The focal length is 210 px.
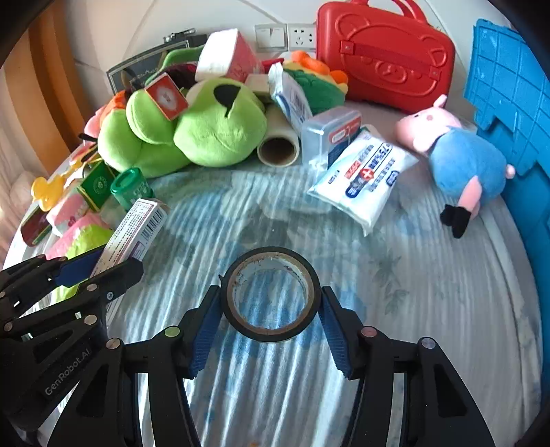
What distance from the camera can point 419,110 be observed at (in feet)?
1.001

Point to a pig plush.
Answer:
(461, 162)

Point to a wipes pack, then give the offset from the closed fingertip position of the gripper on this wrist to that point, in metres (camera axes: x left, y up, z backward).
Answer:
(364, 175), offset (-0.087, 0.091, -0.049)

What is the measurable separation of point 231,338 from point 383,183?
17.9 centimetres

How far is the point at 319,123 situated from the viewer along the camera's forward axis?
0.183 metres

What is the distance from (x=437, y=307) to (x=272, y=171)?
21.2cm

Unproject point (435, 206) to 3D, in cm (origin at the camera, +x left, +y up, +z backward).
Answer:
(-18.8, 3.2, -18.7)

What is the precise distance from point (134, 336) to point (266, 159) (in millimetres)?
219

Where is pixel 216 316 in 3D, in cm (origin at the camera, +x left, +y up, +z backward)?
(2.8, -4.2, -10.1)

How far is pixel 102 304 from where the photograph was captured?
80 mm

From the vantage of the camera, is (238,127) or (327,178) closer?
(238,127)

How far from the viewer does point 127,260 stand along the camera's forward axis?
11.8 cm

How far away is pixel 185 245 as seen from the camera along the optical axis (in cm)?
18.0

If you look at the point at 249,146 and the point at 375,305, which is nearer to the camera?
the point at 375,305

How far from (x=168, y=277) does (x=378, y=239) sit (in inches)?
7.23

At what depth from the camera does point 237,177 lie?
0.220 m

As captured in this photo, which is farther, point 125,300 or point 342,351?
point 125,300

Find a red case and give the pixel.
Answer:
(385, 55)

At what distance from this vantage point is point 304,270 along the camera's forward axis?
112 mm

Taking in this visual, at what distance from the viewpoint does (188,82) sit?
8.30 inches

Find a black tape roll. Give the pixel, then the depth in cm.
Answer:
(275, 335), 9.6 cm

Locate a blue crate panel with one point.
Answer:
[509, 103]
